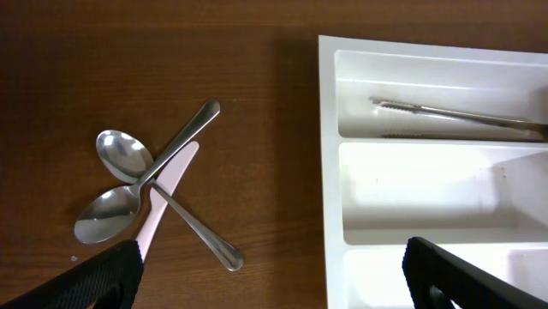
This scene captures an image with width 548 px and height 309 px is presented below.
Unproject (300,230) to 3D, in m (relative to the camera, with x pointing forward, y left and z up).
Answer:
(0.298, -0.028, -0.080)

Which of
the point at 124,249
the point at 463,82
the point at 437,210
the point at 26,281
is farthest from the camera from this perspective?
the point at 463,82

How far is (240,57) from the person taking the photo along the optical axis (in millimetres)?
335

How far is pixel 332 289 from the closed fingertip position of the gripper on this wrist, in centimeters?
17.9

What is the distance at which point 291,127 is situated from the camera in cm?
32.2

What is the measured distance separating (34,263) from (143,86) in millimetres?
205

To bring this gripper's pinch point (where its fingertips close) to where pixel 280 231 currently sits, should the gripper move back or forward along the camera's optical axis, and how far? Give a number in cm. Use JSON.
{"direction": "forward", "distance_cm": 20.0}

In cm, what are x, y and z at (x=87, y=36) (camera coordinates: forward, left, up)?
(32.0, 21.8, 13.8)

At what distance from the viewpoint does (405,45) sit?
30.2cm

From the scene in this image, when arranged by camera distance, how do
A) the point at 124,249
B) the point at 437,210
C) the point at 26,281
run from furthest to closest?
the point at 437,210
the point at 26,281
the point at 124,249

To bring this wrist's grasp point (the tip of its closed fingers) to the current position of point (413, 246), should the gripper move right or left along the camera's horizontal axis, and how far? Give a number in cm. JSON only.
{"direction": "right", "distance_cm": 4.6}

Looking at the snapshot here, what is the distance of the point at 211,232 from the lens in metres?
0.287

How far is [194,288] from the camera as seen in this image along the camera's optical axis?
0.274 metres

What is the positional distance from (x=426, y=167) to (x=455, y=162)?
0.033 m

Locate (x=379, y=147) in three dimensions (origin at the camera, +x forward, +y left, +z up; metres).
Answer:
(0.280, -0.106, 0.008)

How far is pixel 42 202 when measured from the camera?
27.5 cm

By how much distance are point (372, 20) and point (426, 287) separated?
36.9 cm

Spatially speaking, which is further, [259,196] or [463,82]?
[463,82]

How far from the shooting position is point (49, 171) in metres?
0.283

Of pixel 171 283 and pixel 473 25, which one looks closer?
pixel 171 283

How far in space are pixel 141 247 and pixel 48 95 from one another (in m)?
0.196

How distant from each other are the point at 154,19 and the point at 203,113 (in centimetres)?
13.6

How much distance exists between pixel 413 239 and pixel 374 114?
269 mm

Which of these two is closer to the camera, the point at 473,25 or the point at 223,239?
the point at 223,239

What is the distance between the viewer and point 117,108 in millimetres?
305

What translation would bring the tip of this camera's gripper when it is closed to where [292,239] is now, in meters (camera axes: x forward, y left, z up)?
(0.199, -0.019, -0.056)

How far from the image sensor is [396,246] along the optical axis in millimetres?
262
